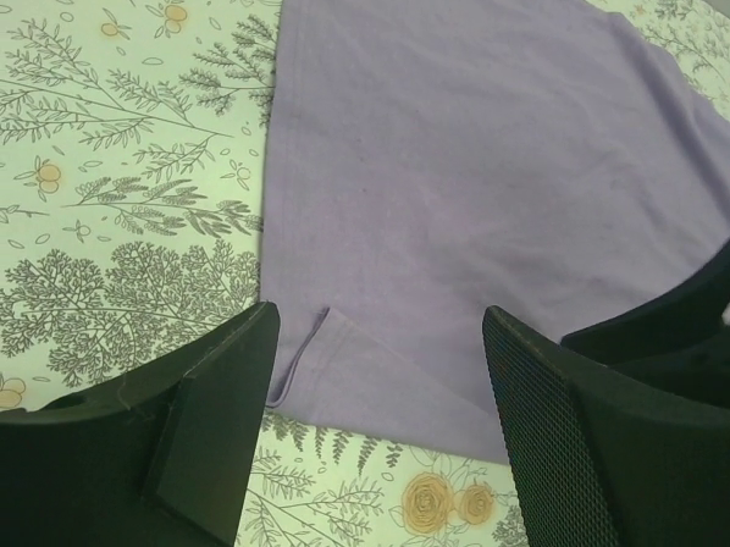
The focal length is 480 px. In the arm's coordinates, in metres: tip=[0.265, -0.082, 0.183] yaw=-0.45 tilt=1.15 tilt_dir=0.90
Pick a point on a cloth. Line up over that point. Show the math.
Cloth: at (484, 144)
Where the gripper would land: (260, 341)
Error right in the picture ≈ 0.172 m
Error up in the picture ≈ 0.165 m
Picture right, in the arm's axes = (cos(yaw), sin(yaw)) = (cos(-0.45), sin(-0.45)) = (0.900, -0.435)
Picture up, in the arm's axes = (-sin(yaw), cos(yaw)) = (0.435, 0.900)
Move = error right · picture right + error up · picture up = 0.172 · (0.900, -0.435) + 0.165 · (0.435, 0.900) = (0.227, 0.074) m
New position = tip + move = (0.265, -0.082) + (0.227, 0.074) = (0.492, -0.008) m
Distance to move = √(0.227² + 0.074²) = 0.239 m
Lined up before the move (within 0.02 m)? 0.239 ≥ 0.02, so no
